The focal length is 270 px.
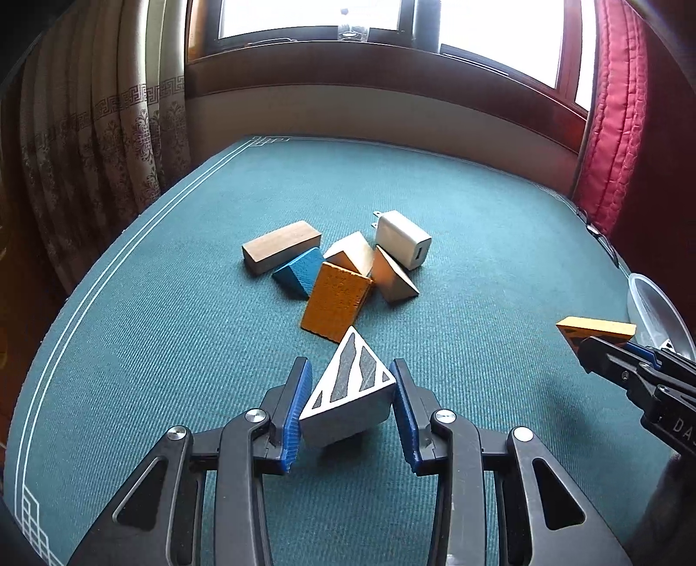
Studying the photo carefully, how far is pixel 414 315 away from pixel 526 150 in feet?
2.041

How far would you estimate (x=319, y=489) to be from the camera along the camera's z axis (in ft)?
0.330

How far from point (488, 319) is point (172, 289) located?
0.242 meters

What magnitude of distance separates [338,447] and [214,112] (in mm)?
742

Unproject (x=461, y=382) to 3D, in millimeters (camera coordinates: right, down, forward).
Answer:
(69, 52, 146)

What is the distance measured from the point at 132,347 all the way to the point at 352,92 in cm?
60.4

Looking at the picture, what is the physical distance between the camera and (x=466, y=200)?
0.329 m

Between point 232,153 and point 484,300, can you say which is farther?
point 232,153

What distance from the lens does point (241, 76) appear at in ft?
1.443

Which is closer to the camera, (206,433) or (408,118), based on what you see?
(206,433)

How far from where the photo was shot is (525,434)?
62 millimetres

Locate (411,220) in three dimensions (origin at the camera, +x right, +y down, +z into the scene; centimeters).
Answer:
(6.7, -7.9, 27.0)

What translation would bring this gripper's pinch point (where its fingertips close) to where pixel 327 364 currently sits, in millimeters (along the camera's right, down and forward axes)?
(-12, 4, 18)

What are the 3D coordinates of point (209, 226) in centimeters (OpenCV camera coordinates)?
(-13.9, -6.9, 23.5)

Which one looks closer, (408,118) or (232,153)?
(232,153)

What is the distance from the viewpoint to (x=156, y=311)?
0.159 m

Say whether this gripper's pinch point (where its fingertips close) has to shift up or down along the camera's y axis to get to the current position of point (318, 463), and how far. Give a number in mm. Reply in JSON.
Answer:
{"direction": "down", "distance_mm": 45}

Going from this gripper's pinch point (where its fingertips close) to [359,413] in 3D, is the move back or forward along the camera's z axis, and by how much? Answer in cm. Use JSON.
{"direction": "back", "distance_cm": 3.0}

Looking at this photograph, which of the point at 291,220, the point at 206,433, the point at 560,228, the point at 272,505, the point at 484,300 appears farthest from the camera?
the point at 560,228

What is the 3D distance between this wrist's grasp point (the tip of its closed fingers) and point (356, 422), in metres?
0.033

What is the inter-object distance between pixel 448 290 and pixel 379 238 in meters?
0.071

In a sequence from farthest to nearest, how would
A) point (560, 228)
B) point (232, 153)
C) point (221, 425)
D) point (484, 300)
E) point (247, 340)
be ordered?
1. point (232, 153)
2. point (560, 228)
3. point (484, 300)
4. point (247, 340)
5. point (221, 425)

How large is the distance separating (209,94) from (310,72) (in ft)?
0.874

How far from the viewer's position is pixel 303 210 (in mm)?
266

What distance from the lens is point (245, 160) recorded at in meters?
0.372

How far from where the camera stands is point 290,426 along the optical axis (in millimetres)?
77

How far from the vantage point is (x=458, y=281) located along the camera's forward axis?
0.209m
